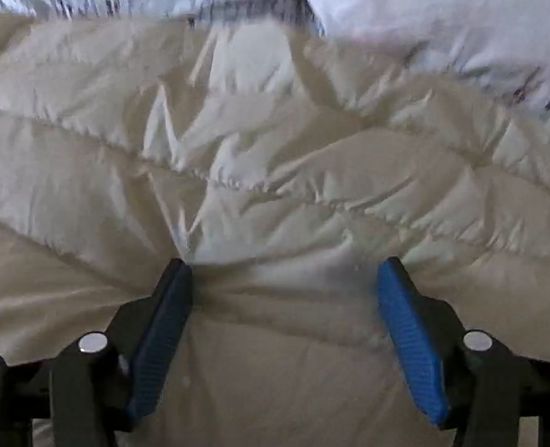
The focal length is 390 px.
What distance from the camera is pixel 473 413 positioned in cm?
5.7

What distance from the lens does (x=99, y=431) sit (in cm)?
5.4

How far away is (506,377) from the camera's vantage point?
6.3 cm

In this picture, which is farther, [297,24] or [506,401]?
[297,24]

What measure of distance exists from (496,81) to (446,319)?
27.1 centimetres

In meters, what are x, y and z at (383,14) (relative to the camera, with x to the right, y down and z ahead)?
(0.091, -0.172, 0.282)

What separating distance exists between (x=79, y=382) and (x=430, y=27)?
32.9 centimetres

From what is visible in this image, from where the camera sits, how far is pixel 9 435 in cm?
5.3

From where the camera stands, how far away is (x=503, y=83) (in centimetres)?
26.9

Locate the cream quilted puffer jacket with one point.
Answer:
[223,164]

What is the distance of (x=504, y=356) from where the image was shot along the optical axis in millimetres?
68

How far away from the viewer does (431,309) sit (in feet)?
0.291

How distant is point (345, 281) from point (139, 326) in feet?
0.212

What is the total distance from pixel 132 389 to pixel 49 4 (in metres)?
0.458

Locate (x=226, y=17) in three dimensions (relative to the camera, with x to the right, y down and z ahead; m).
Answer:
(-0.046, -0.186, 0.319)

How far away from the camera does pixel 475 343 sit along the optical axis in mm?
73

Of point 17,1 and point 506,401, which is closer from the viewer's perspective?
point 506,401
